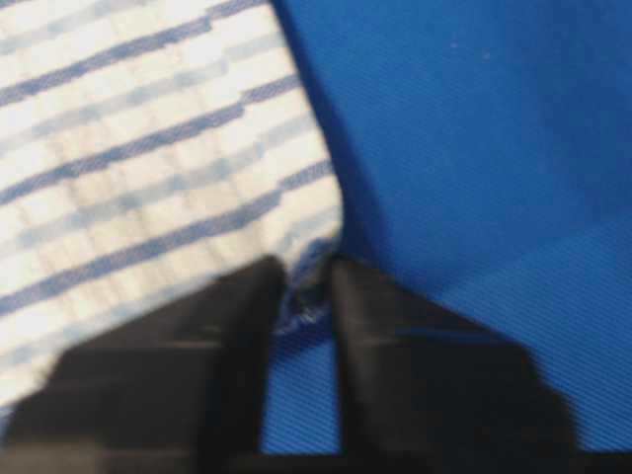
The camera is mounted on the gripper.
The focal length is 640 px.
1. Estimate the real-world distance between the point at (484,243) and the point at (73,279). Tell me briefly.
Around 0.118 m.
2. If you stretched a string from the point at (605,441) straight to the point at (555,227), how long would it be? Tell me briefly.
Straight line: 0.062 m.
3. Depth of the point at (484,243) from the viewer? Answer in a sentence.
The point at (484,243) sits about 0.188 m away.
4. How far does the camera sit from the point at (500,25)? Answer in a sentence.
The depth is 0.200 m.
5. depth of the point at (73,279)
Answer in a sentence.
It's 0.179 m away.
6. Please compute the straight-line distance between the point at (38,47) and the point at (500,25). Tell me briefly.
Close to 0.140 m.
